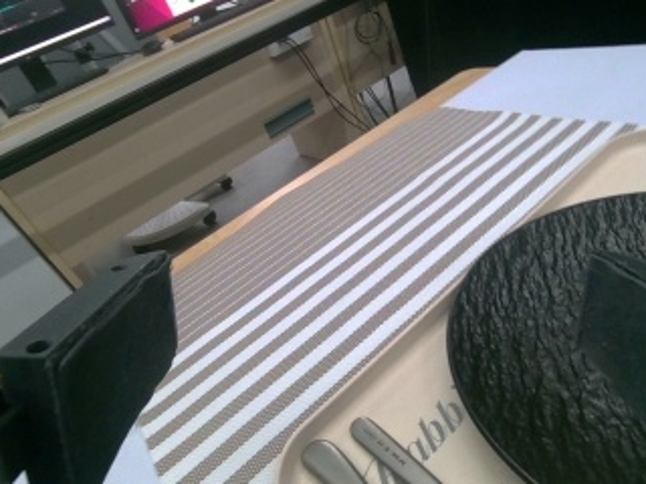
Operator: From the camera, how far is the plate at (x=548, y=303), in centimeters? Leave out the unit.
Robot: 23
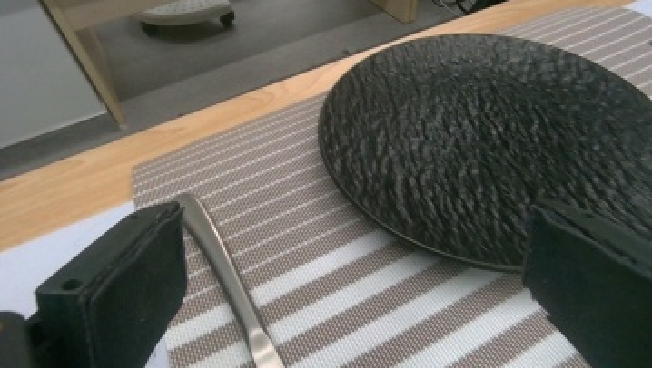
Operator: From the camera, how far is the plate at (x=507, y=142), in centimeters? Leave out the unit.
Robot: 25
